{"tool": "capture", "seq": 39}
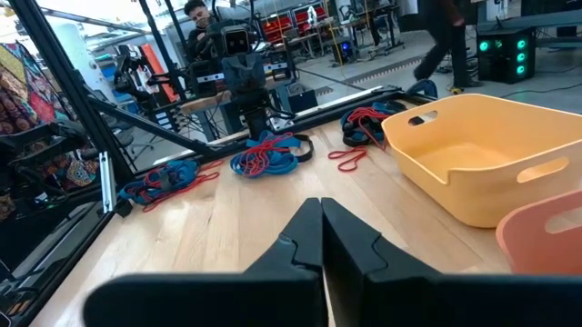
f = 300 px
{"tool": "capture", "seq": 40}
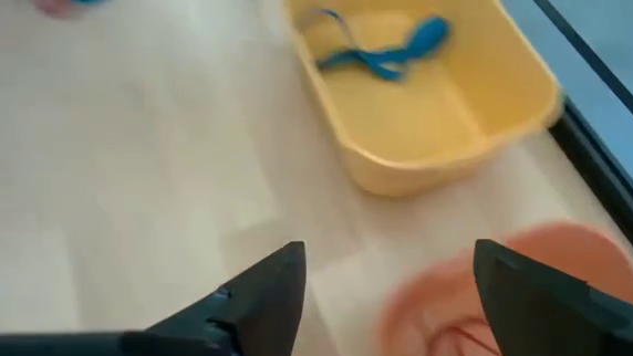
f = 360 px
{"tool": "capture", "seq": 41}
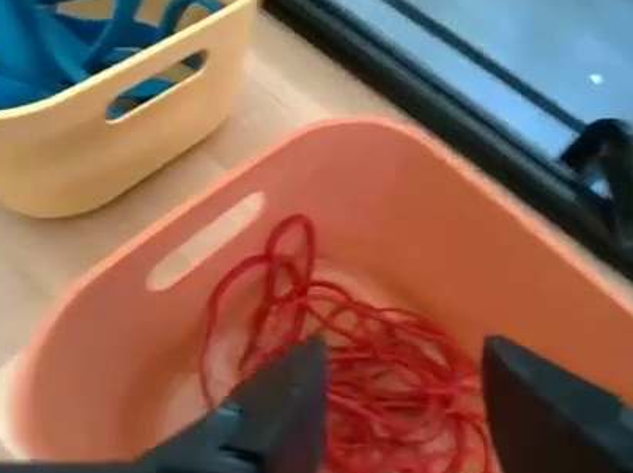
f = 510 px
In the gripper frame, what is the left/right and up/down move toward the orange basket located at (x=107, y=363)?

About 8 cm left and 2 cm down.

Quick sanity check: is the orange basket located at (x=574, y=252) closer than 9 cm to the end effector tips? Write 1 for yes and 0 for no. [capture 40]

0

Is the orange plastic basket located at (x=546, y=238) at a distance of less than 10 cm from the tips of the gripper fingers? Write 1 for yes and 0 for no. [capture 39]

0

